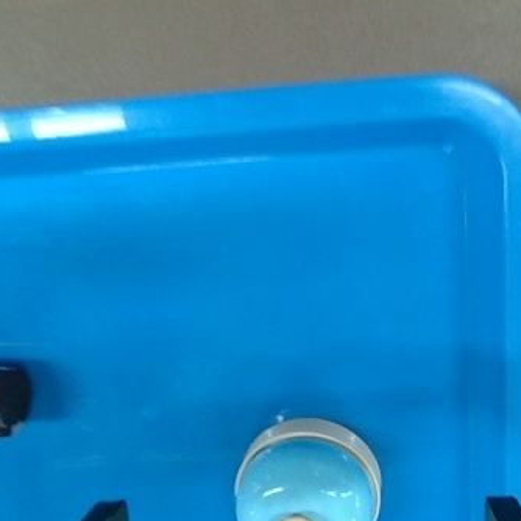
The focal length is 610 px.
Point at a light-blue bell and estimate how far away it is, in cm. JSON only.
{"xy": [306, 499], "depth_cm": 24.0}
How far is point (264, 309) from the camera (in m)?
0.256
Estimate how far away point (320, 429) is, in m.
0.259
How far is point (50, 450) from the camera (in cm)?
28.0
